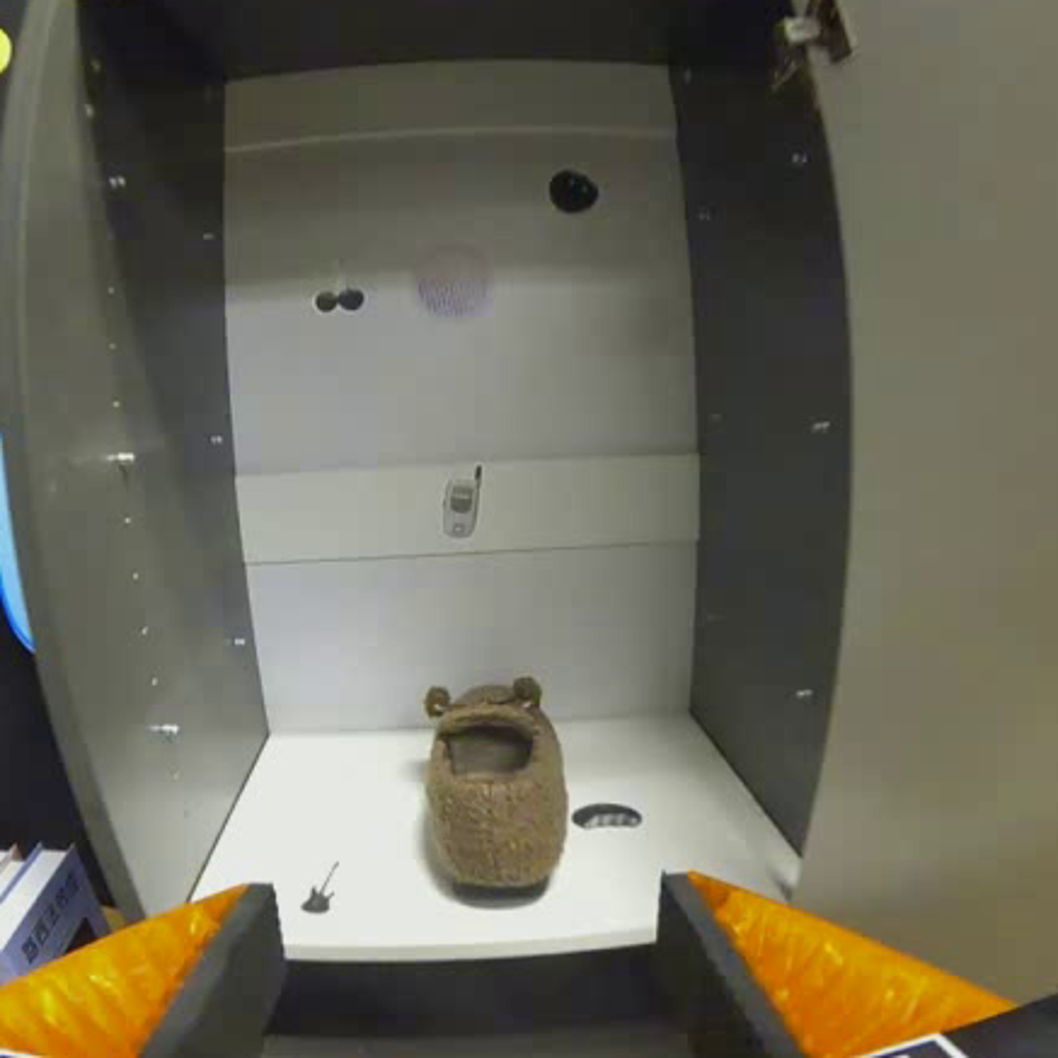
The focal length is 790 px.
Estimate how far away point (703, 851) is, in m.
0.421
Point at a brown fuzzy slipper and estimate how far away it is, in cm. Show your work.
Location: (497, 792)
Edges: (424, 788), (565, 788)
Size in the image = 565 - 424 = 141 px
Physical size: about 7.3 cm
Depth = focal length * physical size / size in the image = 790 * 7.3 / 141 = 40.9 cm
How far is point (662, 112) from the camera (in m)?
0.501
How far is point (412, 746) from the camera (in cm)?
58.2
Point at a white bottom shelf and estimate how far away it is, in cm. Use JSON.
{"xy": [359, 846], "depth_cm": 44.1}
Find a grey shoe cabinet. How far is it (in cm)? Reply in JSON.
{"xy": [129, 458], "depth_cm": 37.5}
